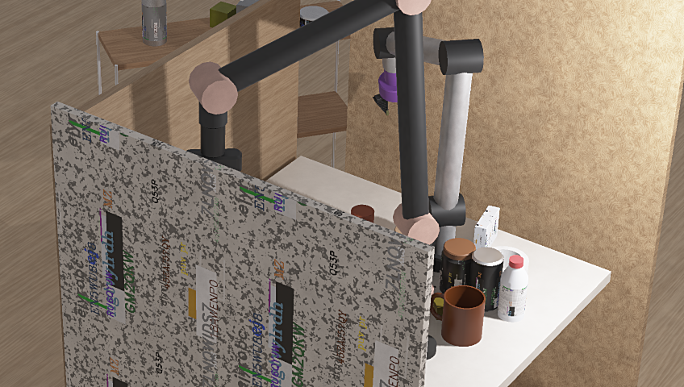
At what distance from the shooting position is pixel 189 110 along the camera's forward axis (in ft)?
12.49

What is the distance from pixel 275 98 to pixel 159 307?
2.599ft

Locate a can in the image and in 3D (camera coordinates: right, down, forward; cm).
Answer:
(487,274), at (29.5, 16.4, 367.0)

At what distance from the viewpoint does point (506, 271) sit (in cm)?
365.9

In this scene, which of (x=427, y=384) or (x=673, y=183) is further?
(x=673, y=183)

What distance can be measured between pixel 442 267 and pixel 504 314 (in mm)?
164

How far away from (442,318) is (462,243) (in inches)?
7.46

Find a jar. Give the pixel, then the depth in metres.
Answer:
(456, 263), 3.711 metres

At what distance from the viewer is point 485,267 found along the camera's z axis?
3.66m

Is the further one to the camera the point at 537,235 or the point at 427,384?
the point at 537,235

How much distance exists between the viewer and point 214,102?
10.767 ft

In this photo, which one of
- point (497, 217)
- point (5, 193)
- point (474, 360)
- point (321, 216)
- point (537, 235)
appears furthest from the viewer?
point (5, 193)

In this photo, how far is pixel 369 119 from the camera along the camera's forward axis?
4.36 meters

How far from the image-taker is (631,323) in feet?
13.70

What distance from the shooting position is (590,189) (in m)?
4.07

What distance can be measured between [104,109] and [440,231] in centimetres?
76.1

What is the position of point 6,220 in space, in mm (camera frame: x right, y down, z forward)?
(-1035, 83, 5587)

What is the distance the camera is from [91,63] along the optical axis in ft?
21.26

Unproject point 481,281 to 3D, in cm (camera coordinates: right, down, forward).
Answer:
(28.3, 18.0, 368.3)
